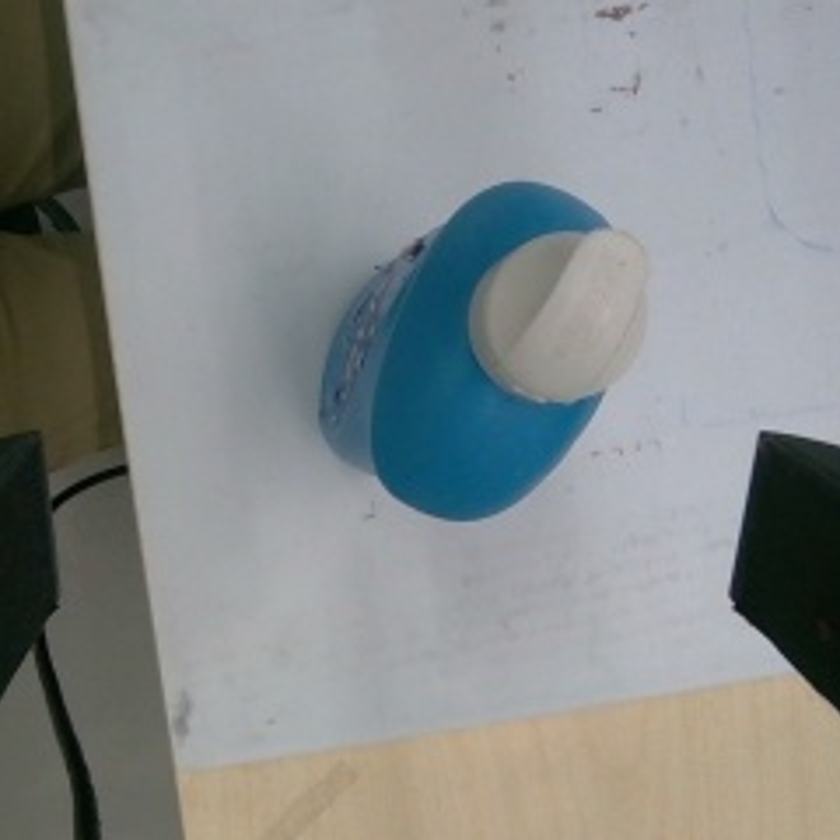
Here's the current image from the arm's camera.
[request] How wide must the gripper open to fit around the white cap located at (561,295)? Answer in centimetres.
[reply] 3.2cm
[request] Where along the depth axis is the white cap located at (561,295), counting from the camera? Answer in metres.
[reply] 0.138m
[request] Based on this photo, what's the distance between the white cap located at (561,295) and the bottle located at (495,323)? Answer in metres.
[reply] 0.014m
